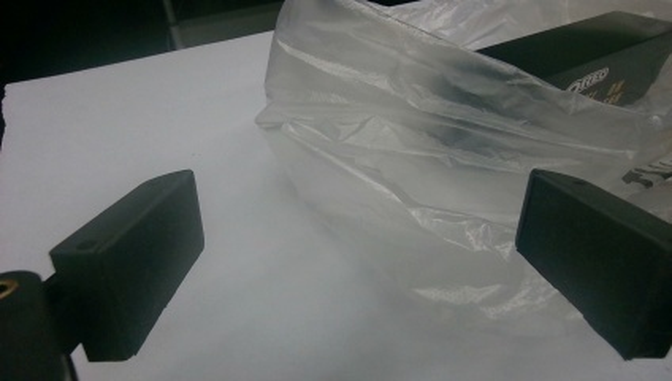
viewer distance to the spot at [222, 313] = 15 cm
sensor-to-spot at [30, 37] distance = 139 cm
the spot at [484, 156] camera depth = 14 cm
